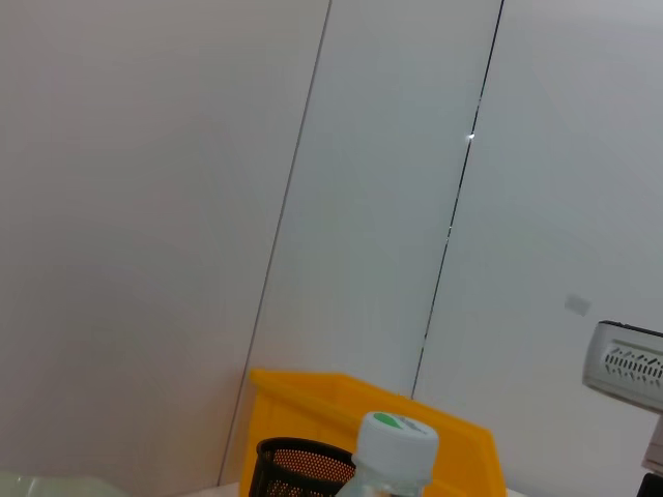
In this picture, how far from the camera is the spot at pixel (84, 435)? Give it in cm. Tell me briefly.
The z-distance from the camera to the spot at pixel (84, 435) is 48.7 cm.

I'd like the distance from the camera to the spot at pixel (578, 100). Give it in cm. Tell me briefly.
The distance from the camera to the spot at pixel (578, 100) is 89.9 cm.

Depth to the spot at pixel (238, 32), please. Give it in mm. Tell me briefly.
The spot at pixel (238, 32) lies at roughly 545 mm from the camera.

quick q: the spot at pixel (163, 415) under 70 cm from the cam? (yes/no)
Yes

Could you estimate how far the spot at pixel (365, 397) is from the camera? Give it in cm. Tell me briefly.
The depth of the spot at pixel (365, 397) is 67.0 cm.

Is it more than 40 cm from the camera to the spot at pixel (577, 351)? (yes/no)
Yes

